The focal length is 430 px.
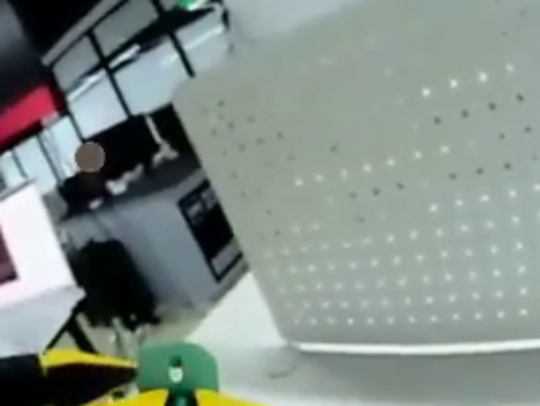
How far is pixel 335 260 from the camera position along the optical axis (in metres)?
0.463

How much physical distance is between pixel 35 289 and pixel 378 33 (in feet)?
2.499

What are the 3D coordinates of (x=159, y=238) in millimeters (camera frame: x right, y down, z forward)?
(-647, 212, 2473)

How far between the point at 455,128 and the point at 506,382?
252mm

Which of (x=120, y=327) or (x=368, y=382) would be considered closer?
(x=368, y=382)

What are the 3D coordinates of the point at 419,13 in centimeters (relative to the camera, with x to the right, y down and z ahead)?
(12.5, -14.7, 30.7)

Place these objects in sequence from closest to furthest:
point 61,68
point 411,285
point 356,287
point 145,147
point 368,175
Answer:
point 368,175 → point 411,285 → point 356,287 → point 145,147 → point 61,68

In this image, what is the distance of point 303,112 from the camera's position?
401 mm

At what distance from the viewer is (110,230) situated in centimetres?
259.0

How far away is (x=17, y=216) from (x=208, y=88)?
1.772ft

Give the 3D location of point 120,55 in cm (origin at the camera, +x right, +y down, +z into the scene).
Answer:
(-156.3, -160.1, 424.4)

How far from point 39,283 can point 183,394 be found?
0.769 m

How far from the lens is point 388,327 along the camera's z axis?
1.536 feet

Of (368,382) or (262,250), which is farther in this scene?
(262,250)

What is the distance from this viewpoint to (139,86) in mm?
4327

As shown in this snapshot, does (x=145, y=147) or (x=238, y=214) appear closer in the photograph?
(x=238, y=214)

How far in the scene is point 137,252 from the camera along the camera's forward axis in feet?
8.456

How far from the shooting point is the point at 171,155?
3.592m

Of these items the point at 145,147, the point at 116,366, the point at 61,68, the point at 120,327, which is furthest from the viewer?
the point at 61,68

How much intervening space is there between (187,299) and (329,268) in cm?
225.6

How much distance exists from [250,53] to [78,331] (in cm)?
77.2

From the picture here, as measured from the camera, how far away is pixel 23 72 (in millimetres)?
568

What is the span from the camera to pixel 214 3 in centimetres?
354.1
